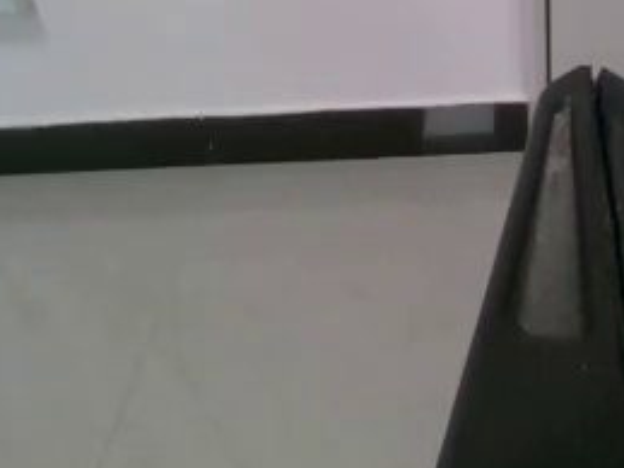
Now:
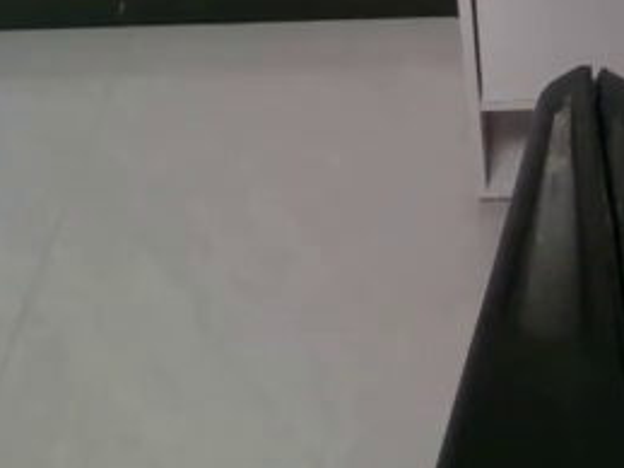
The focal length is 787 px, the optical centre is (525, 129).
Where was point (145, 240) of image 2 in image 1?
[234, 352]
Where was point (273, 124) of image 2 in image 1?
[350, 246]
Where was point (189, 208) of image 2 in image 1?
[275, 323]
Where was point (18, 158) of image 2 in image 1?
[115, 280]
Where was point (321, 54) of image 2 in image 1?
[392, 184]
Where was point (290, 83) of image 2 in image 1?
[365, 210]
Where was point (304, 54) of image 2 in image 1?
[377, 185]
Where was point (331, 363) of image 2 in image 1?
[414, 463]
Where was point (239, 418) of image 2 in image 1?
out of view
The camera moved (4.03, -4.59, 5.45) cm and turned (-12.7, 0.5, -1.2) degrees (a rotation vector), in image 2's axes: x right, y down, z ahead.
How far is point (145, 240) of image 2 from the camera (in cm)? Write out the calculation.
Same point in image 1: (234, 352)
Lens distortion: small
Without the rotation = (234, 352) rotated by (12.7, -0.5, 1.2) degrees = (234, 166)
Shift in x = 234 - 145 = 89 px
Pixels from centre = 234 - 525 = -291 px
Depth = (focal length * move right - pixels from centre * move ahead) / shift = (787 * 4.03 - (-291) * 5.45) / 89 = (3171.61 - (-1585.95)) / 89 = 4757.56 / 89 = 53.5 cm
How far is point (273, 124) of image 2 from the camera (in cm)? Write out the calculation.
Same point in image 1: (350, 246)
Lens distortion: small
Without the rotation = (350, 246) rotated by (12.7, -0.5, 1.2) degrees = (344, 67)
Shift in x = 344 - 273 = 71 px
Pixels from centre = 344 - 525 = -181 px
Depth = (focal length * move right - pixels from centre * move ahead) / shift = (787 * 4.03 - (-181) * 5.45) / 71 = (3171.61 - (-986.45)) / 71 = 4158.06 / 71 = 58.6 cm
